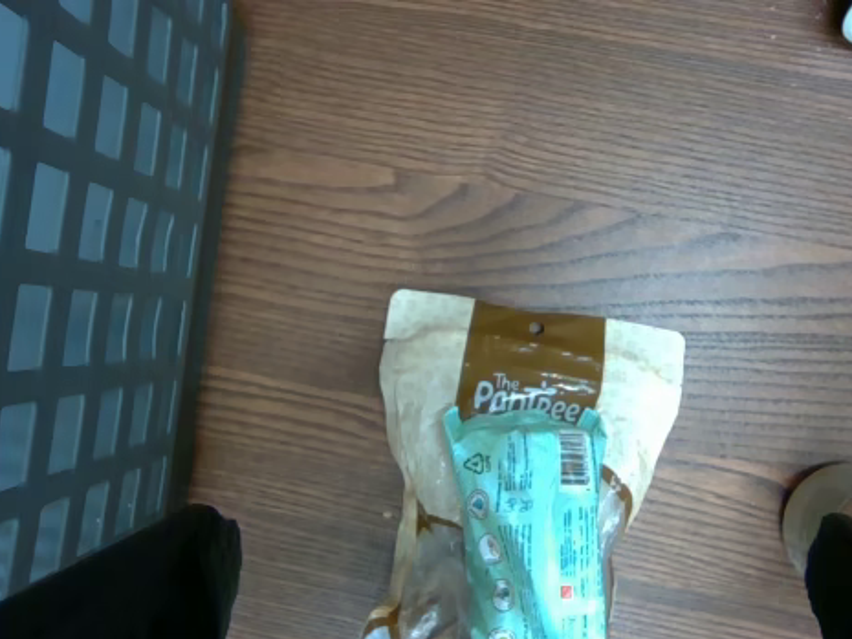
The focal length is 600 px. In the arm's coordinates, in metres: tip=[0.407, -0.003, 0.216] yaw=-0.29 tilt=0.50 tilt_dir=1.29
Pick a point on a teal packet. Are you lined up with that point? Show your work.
Teal packet: at (528, 458)
Going straight down, the gripper lands at: (517, 419)
Gap right in the image ≈ 0.005 m
Gap up in the image ≈ -0.016 m
Image right, in the arm's axes = (cos(yaw), sin(yaw)) = (cos(-0.29), sin(-0.29)) = (0.958, -0.286)
Image up, in the arm's axes = (-sin(yaw), cos(yaw)) = (0.286, 0.958)
Move = gap right × image right + gap up × image up = 0.005 × (0.958, -0.286) + (-0.016) × (0.286, 0.958) = (0.000, -0.017) m
Target = tip + move = (0.407, -0.003) + (0.000, -0.017) = (0.407, -0.020) m
Distance to move = √(0.000² + (-0.017)²) = 0.017 m
Lined up (within 0.02 m)? 0.017 < 0.02, so yes
